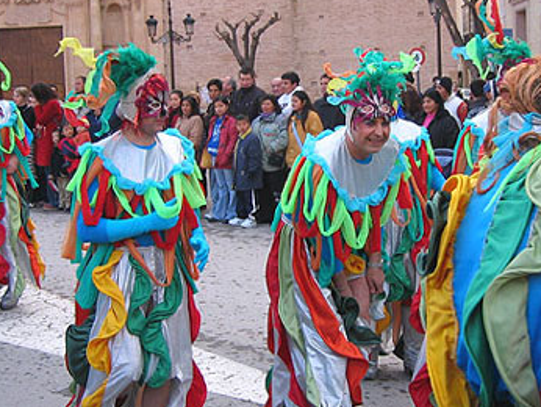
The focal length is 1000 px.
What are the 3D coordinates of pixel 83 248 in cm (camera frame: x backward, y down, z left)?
(-479, 21, 88)

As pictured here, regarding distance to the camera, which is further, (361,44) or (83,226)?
(361,44)

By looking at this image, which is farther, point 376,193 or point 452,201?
point 376,193

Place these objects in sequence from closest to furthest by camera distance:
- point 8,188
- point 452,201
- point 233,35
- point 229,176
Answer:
point 452,201
point 8,188
point 229,176
point 233,35

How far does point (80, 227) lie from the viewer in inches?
179

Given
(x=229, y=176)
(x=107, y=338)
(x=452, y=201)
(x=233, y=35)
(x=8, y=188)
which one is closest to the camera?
(x=452, y=201)

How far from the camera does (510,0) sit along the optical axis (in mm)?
24274

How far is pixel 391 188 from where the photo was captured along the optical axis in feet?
16.8

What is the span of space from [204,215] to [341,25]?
20.9 m

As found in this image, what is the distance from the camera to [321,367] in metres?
4.73

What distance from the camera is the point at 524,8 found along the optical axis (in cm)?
2337

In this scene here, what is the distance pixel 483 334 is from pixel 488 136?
71cm

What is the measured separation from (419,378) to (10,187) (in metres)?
5.96

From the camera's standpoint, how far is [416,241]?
5591 millimetres

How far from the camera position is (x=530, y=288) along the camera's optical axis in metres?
2.37

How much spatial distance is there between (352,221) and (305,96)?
7526 mm

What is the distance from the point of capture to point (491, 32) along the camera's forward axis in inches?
307

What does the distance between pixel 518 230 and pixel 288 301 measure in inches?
99.1

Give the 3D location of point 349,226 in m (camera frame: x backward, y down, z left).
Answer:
(-4.90, 0.11, -0.39)

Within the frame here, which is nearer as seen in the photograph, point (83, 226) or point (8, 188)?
point (83, 226)

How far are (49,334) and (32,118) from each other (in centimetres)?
868

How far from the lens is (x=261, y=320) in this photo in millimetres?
7647

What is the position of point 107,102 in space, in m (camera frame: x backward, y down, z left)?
(-4.67, -0.47, 0.75)
